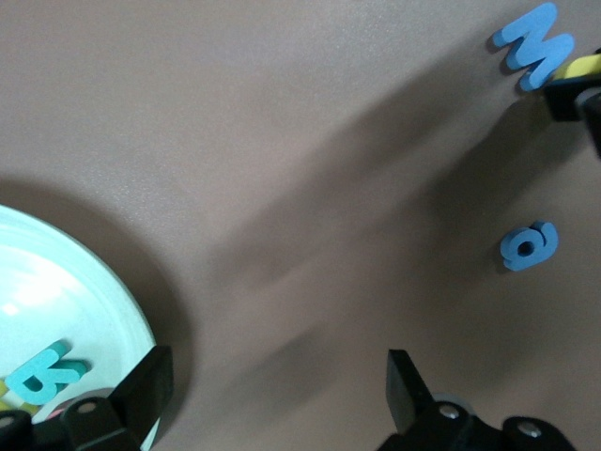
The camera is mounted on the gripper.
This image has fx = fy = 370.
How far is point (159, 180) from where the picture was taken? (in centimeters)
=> 19.7 cm
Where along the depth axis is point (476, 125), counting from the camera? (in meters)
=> 0.209 m
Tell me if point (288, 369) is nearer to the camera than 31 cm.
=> yes
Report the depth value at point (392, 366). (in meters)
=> 0.139 m
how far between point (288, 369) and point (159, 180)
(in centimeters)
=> 13.8 cm
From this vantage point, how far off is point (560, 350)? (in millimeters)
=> 247 mm
